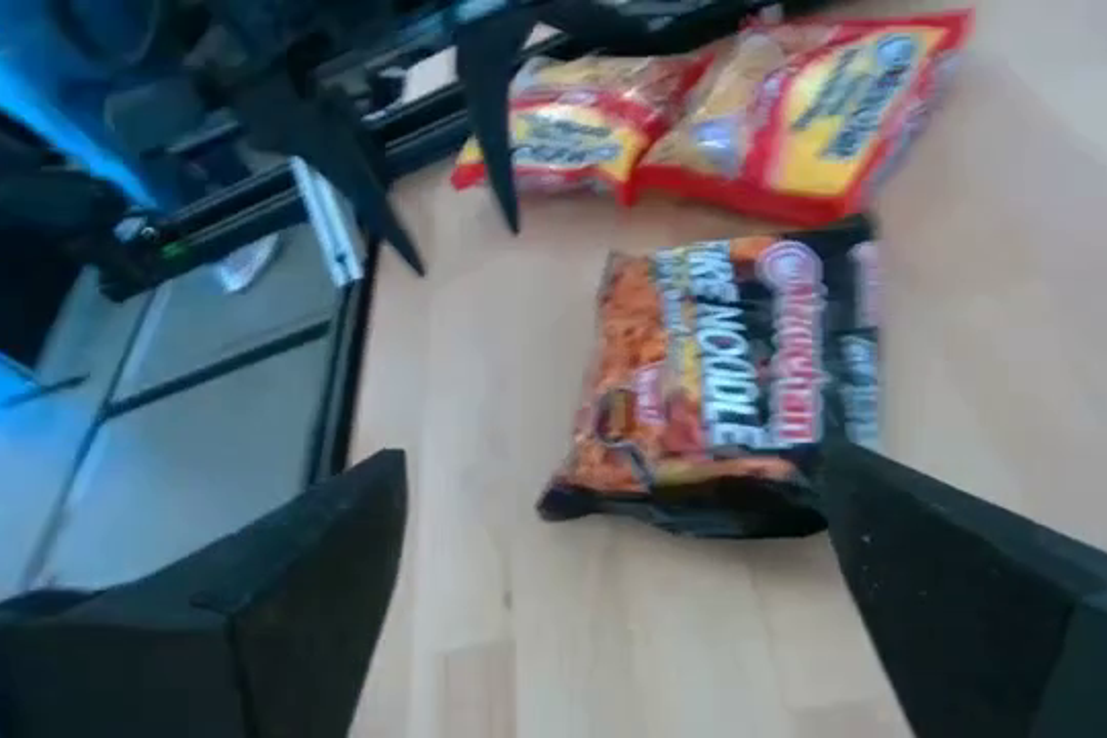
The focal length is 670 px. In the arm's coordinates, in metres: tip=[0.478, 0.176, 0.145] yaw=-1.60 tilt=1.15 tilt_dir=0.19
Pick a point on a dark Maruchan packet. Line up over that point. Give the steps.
Dark Maruchan packet: at (734, 372)
Where the gripper would land: (782, 713)
Gap right in the picture ≈ 0.015 m (measured parallel to the ground, though from here the point appears left of the landing spot)
Gap up in the picture ≈ 0.100 m
Picture right, in the arm's axes = (cos(yaw), sin(yaw)) = (cos(-1.60), sin(-1.60)) = (-0.029, -1.000)
Picture up, in the arm's axes = (-sin(yaw), cos(yaw)) = (1.000, -0.029)
Move = gap right × picture right + gap up × picture up = 0.015 × (-0.029, -1.000) + 0.100 × (1.000, -0.029) = (0.100, -0.018) m
New position = tip + move = (0.478, 0.176) + (0.100, -0.018) = (0.578, 0.158) m
Distance to move = √(0.100² + (-0.018)²) = 0.102 m
Already lined up (within 0.02 m)? 0.102 ≥ 0.02, so no
